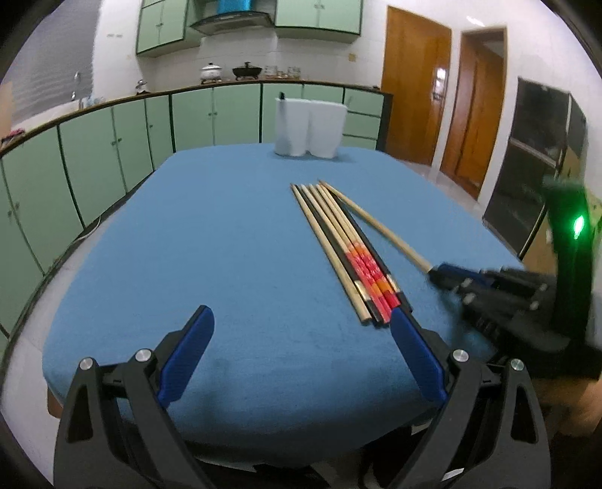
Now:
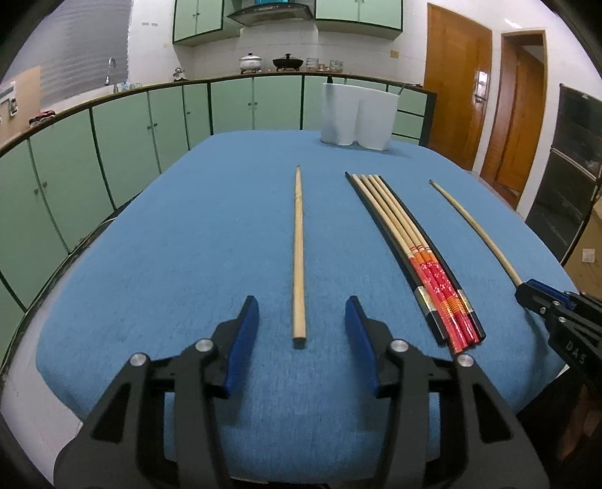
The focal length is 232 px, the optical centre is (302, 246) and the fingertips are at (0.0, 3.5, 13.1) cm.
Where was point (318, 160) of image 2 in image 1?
[269, 174]
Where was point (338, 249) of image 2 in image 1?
[284, 252]
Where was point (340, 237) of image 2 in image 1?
[285, 242]
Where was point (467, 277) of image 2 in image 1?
[399, 264]
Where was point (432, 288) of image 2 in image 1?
[363, 275]
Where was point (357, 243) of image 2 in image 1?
[300, 245]
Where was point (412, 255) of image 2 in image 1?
[348, 250]
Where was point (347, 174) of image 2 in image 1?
[292, 185]
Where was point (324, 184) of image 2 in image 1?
[273, 196]
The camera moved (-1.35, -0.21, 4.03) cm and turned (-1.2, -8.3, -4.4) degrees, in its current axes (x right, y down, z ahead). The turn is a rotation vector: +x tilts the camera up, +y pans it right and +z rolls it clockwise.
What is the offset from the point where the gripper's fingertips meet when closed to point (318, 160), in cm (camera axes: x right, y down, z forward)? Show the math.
In image 1: (269, 174)
Lens distortion: small
Corrected for the turn = (269, 174) rotated by (1.2, 8.3, 4.4) degrees = (308, 168)
Disparity in x = 308 − 318 = -10 px
Pixels from centre = 308 − 302 = 6 px
Depth = (focal length × move right − pixels from centre × move ahead) ÷ disparity = (232 × (-1.35) − 6 × 4.03) ÷ (-10) = (-313.2 − 24.18) ÷ (-10) = -337.38 ÷ (-10) = 33.7 cm
Right of the camera ≈ 2.4 cm
Down from the camera ≈ -13.1 cm
Offset = (right, down, depth) − fingertips = (2.4, -13.1, 33.7) − (0.0, 3.5, 13.1) = (2.4, -16.6, 20.6) cm
If I closed now, would that point be between the fingertips? no
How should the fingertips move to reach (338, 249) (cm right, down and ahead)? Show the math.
In image 1: (284, 252)
Lens distortion: small
Corrected for the turn = (284, 252) rotated by (1.2, 8.3, 4.4) degrees = (317, 247)
Disparity in x = 317 − 338 = -21 px
Pixels from centre = 317 − 302 = 15 px
Depth = (focal length × move right − pixels from centre × move ahead) ÷ disparity = (232 × (-1.35) − 15 × 4.03) ÷ (-21) = (-313.2 − 60.45) ÷ (-21) = -373.65 ÷ (-21) = 17.8 cm
Right of the camera = (x − centre x) × depth ÷ focal length = (338 − 302) × 17.8 ÷ 232 = 2.8 cm
Down from the camera = (y − centre y) × depth ÷ focal length = (249 − 246) × 17.8 ÷ 232 = 0.2 cm
Offset = (right, down, depth) − fingertips = (2.8, 0.2, 17.8) − (0.0, 3.5, 13.1) = (2.8, -3.3, 4.7) cm
If I closed now, would that point be between the fingertips? no
